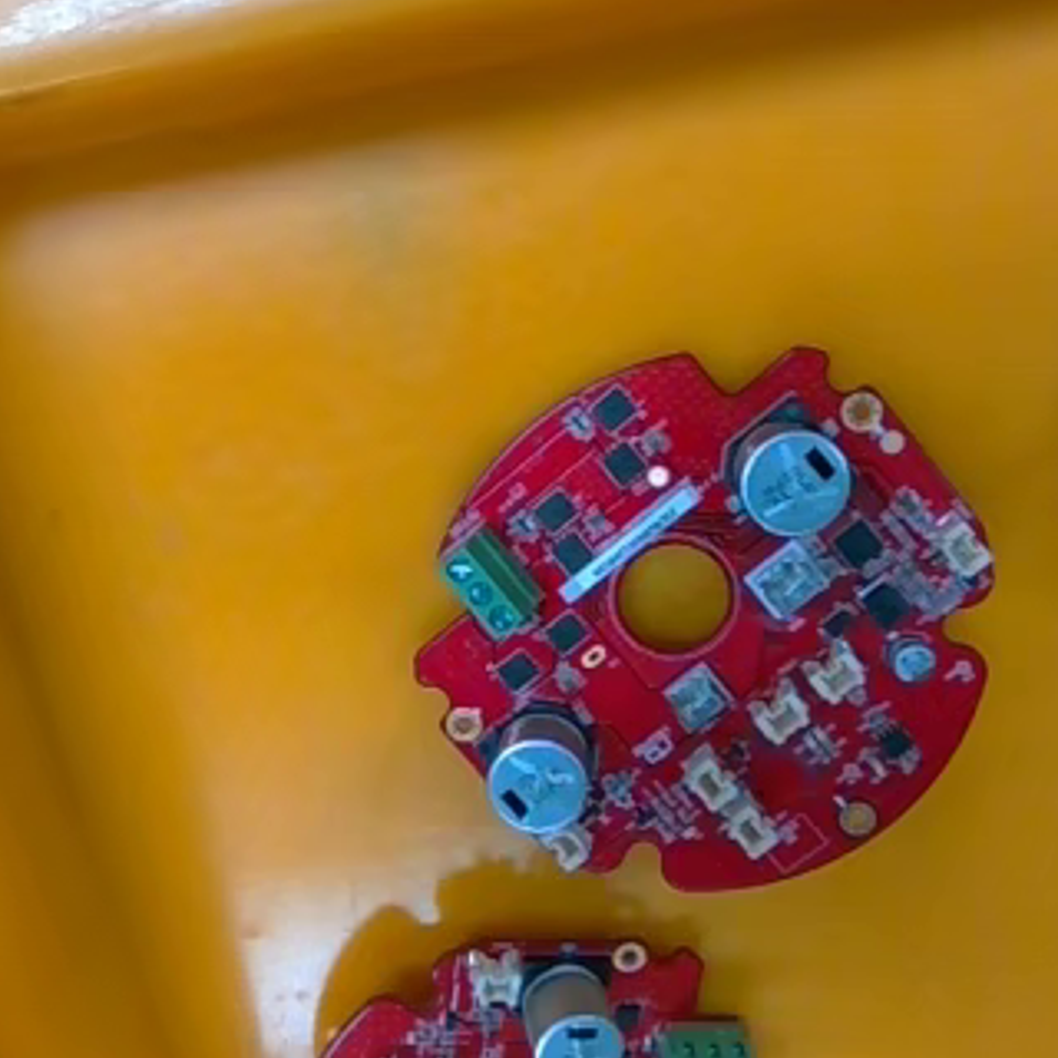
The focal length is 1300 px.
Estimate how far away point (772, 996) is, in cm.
25.2
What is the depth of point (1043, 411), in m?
0.21
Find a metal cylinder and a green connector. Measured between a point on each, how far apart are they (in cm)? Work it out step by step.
Metal cylinder: pixel (567, 1023), depth ≈ 22.4 cm
Green connector: pixel (484, 573), depth ≈ 20.5 cm
Offset across the image ≈ 7.9 cm
Depth offset = 22.4 - 20.5 = 1.9 cm
Straight-line distance = √(offset across the image² + depth offset²) = √(7.9² + 1.9²) = 8.1 cm
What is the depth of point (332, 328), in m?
0.21
